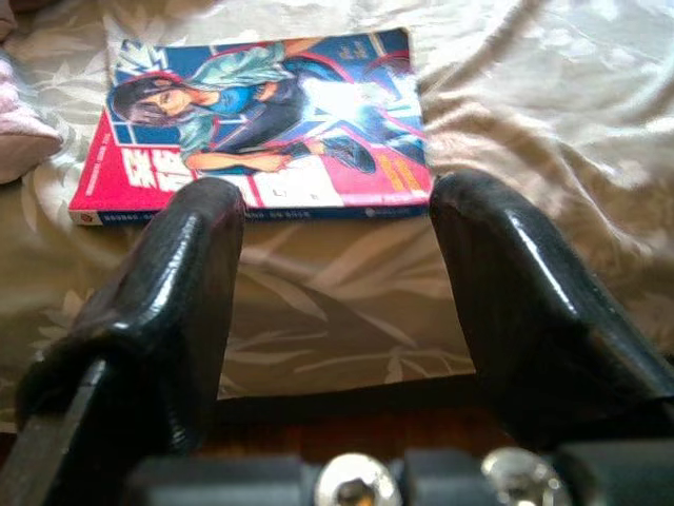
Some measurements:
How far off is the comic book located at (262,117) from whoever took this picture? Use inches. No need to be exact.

Roughly 11 inches

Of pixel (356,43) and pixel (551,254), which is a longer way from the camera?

Pixel (356,43)

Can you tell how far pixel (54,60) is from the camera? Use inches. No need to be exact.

Roughly 13 inches

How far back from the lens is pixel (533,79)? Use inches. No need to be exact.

Roughly 12 inches

